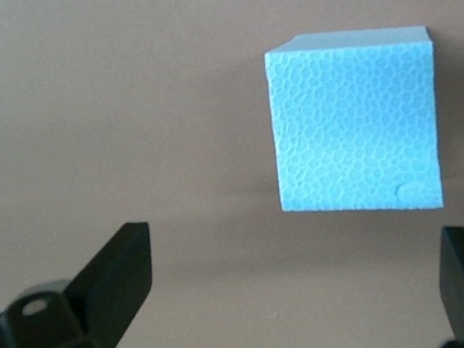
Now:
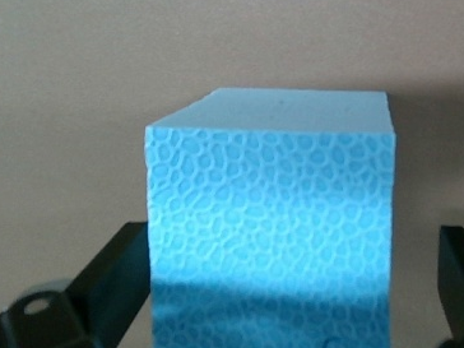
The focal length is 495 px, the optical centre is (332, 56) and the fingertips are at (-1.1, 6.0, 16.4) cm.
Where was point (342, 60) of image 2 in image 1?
[390, 4]
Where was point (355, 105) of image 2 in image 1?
[403, 34]
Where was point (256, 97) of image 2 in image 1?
[330, 36]
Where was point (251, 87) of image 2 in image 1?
[323, 32]
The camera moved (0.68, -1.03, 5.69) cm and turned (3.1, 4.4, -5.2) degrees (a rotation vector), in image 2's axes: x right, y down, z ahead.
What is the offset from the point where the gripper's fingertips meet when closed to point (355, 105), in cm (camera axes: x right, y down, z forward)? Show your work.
Match in image 1: (403, 34)
Lens distortion: small
Corrected for the turn = (403, 34) rotated by (-3.1, -4.4, 5.2) degrees = (365, 66)
Disparity in y = 66 − 105 = -39 px
Pixels from centre = 66 − 56 = 10 px
Depth = (focal length × move down − pixels from centre × move ahead) ÷ disparity = (495 × (-1.03) − 10 × 5.69) ÷ (-39) = (-509.85 − 56.9) ÷ (-39) = -566.75 ÷ (-39) = 14.5 cm
Right of the camera = (x − centre x) × depth ÷ focal length = (355 − 332) × 14.5 ÷ 495 = 0.7 cm
Down from the camera = (y − centre y) × depth ÷ focal length = (105 − 56) × 14.5 ÷ 495 = 1.4 cm
From the fingertips = (right, down, depth) − fingertips = (0.7, 1.4, 14.5) − (-1.1, 6.0, 16.4) = (1.8, -4.6, -1.9) cm
Between the fingers? no
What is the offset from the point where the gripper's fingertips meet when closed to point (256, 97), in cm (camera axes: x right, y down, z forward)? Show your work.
Match in image 1: (330, 36)
Lens distortion: small
Corrected for the turn = (330, 36) rotated by (-3.1, -4.4, 5.2) degrees = (293, 61)
Disparity in x = 293 − 256 = 37 px
Pixels from centre = 293 − 332 = -39 px
Depth = (focal length × move right − pixels from centre × move ahead) ÷ disparity = (495 × 0.68 − (-39) × 5.69) ÷ 37 = (336.6 − (-221.91)) ÷ 37 = 558.51 ÷ 37 = 15.1 cm
Right of the camera = (x − centre x) × depth ÷ focal length = (256 − 332) × 15.1 ÷ 495 = -2.3 cm
Down from the camera = (y − centre y) × depth ÷ focal length = (97 − 56) × 15.1 ÷ 495 = 1.3 cm
From the fingertips = (right, down, depth) − fingertips = (-2.3, 1.3, 15.1) − (-1.1, 6.0, 16.4) = (-1.2, -4.7, -1.3) cm
Between the fingers? no
